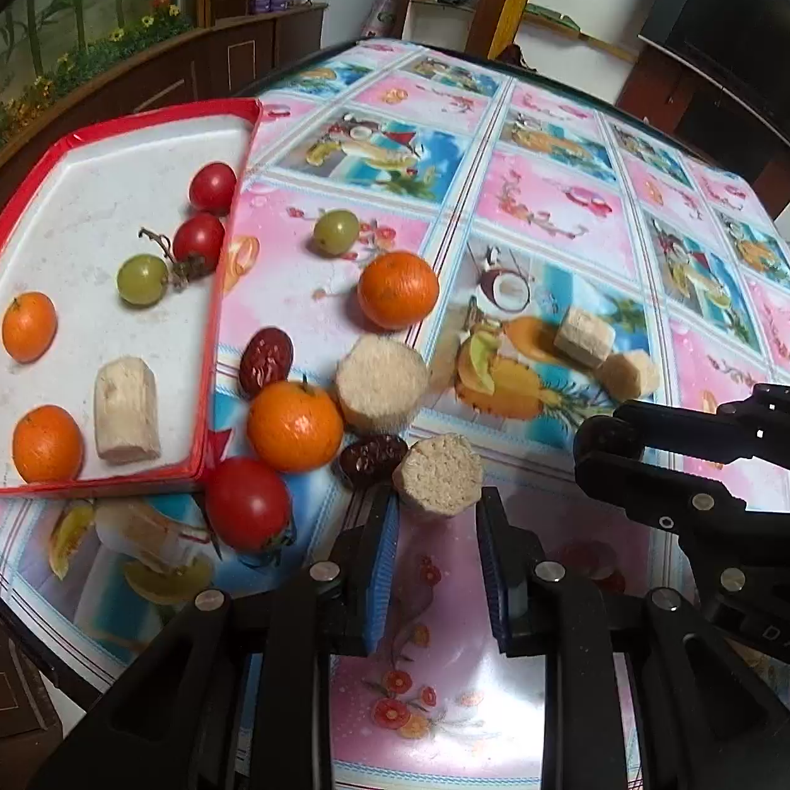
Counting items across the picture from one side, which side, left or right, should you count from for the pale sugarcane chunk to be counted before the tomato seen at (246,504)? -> Right
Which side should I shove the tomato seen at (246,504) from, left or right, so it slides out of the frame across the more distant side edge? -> Left
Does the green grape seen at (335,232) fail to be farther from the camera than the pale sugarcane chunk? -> No
